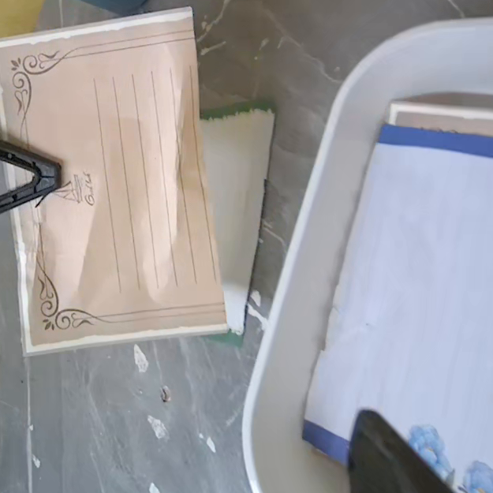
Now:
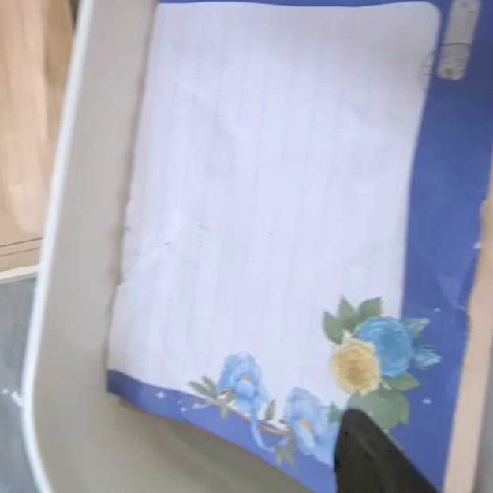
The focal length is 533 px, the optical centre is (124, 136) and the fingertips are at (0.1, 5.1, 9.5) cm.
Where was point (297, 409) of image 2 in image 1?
[476, 479]
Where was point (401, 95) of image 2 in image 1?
out of view
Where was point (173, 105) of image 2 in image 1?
[381, 218]
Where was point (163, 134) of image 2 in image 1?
[372, 239]
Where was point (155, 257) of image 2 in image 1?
[356, 333]
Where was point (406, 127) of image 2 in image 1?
out of view
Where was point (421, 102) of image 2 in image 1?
out of view
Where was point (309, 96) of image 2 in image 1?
out of view
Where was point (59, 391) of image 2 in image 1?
[269, 432]
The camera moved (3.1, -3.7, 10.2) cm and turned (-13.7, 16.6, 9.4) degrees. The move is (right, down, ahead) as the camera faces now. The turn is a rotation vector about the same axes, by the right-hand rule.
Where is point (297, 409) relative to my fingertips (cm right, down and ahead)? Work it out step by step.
Same point in image 1: (476, 479)
Lens distortion: small
With the camera's turn undone = (476, 479) rotated by (13.7, -16.6, -9.4) degrees = (294, 254)
Disparity in y = 254 − 409 = -155 px
Pixels from centre = 254 − 136 = 118 px
Depth = (focal length × move down − pixels from centre × move ahead) / disparity = (533 × (-3.7) − 118 × 10.2) / (-155) = (-1972.1 − 1203.6) / (-155) = -3175.7 / (-155) = 20.5 cm
Right of the camera ≈ 6.6 cm
Down from the camera ≈ 9.8 cm
Offset = (right, down, depth) − fingertips = (6.6, 9.8, 20.5) − (0.1, 5.1, 9.5) = (6.5, 4.7, 11.0) cm
Between the fingers? no
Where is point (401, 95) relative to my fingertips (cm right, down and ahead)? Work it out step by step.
Same point in image 1: out of view, so can't triangulate
Depth by eye ≈ 17.9 cm
Right of the camera = (x − centre x) × depth / focal length = (401 − 124) × 17.9 / 533 = 9.3 cm
Down from the camera = (y − centre y) × depth / focal length = (95 − 136) × 17.9 / 533 = -1.4 cm
Offset = (right, down, depth) − fingertips = (9.3, -1.4, 17.9) − (0.1, 5.1, 9.5) = (9.2, -6.5, 8.4) cm
Between the fingers? no
